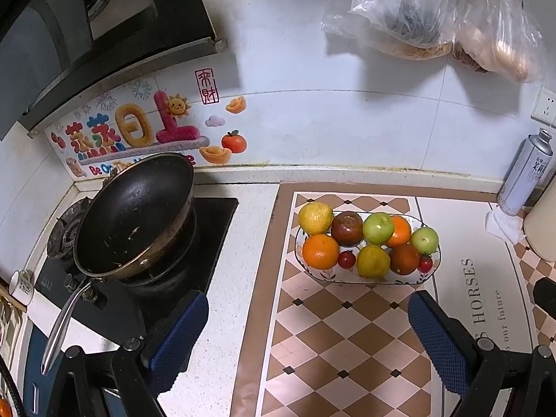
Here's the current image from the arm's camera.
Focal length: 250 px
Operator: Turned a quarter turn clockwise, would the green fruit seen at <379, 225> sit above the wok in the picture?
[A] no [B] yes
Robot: A
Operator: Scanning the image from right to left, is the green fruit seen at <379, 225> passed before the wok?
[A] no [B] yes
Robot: B
